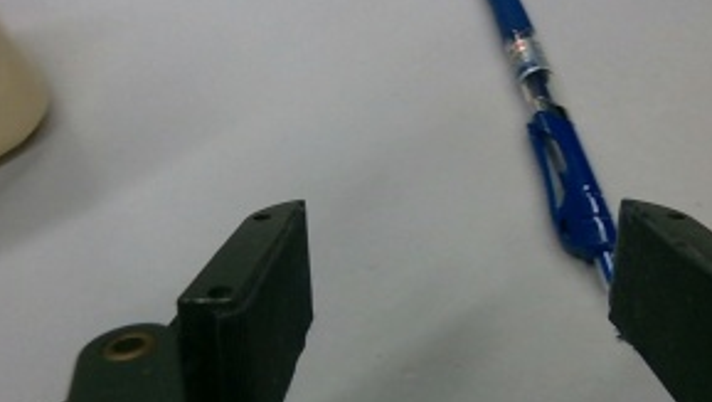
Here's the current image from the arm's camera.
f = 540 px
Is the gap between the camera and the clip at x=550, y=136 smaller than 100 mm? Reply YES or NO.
NO.
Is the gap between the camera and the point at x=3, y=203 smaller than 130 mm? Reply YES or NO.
NO.
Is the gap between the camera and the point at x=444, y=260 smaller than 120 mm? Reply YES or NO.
NO.
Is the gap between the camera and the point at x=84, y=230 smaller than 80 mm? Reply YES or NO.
NO.
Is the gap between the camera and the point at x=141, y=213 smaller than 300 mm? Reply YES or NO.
YES.
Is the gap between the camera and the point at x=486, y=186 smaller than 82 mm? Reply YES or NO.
NO.
